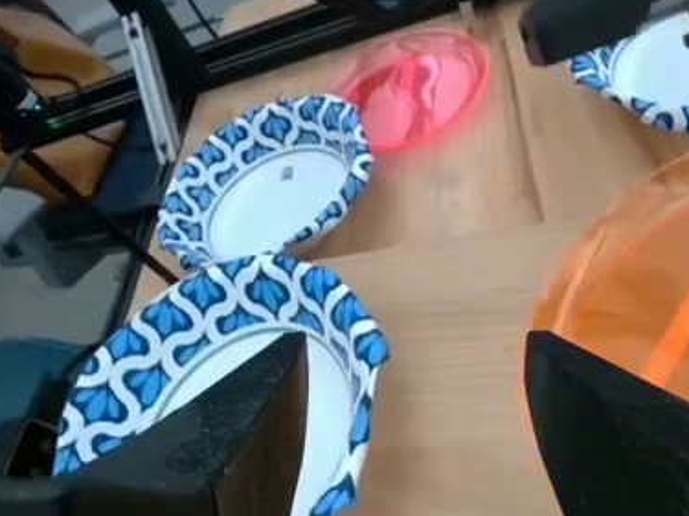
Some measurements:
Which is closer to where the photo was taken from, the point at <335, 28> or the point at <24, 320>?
point at <335, 28>
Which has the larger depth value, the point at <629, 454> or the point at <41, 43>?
point at <41, 43>
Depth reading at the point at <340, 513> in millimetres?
280
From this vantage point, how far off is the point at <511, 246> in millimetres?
332
